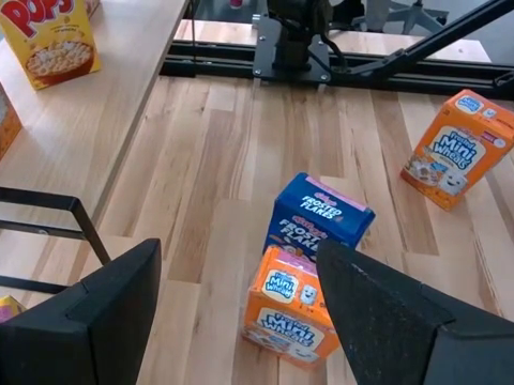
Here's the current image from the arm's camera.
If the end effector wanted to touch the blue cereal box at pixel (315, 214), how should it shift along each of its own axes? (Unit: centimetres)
right: 7.4 centimetres, down: 5.6 centimetres and forward: 16.5 centimetres
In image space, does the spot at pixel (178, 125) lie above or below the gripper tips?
above
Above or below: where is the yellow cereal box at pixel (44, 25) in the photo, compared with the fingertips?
above
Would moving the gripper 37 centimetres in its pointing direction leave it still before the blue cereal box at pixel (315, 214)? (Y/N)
N
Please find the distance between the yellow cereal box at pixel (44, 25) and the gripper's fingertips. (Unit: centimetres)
about 31.0 centimetres
